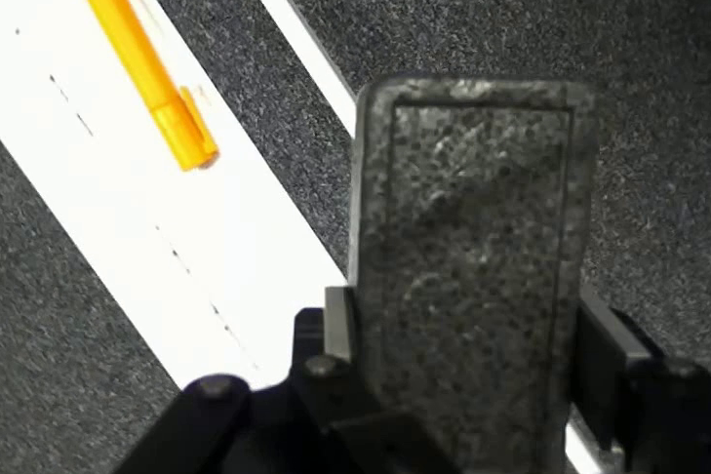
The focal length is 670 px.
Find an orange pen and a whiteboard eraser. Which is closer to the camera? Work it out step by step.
Orange pen: pixel (129, 32), depth ≈ 28.8 cm
Whiteboard eraser: pixel (465, 227), depth ≈ 14.9 cm
Comparison: 14.9 < 28.8
Closer: whiteboard eraser
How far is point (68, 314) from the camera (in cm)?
128.8
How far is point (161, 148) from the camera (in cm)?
31.1
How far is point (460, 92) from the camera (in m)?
0.144
